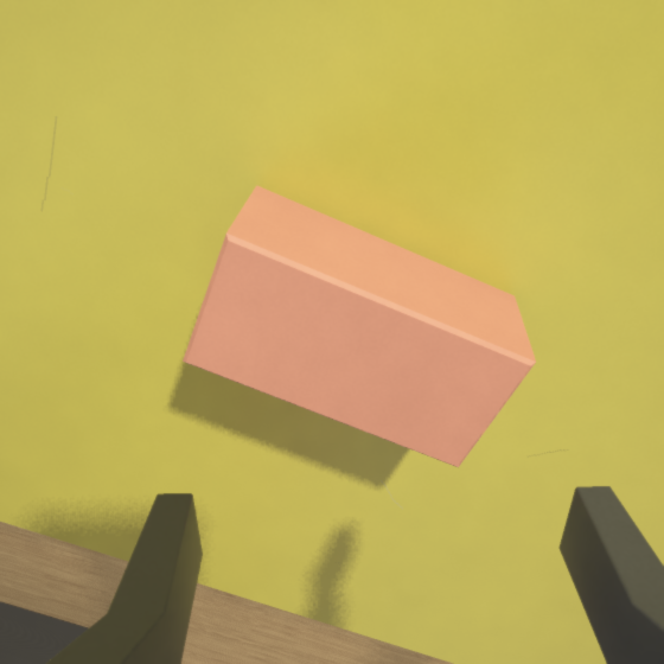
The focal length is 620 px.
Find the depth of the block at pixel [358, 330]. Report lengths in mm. 147
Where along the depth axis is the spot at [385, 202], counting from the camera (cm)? 16.7
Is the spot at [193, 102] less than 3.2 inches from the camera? nope
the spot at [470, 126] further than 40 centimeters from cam nope
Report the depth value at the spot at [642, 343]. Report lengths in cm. 18.2
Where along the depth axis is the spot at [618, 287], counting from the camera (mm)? 173
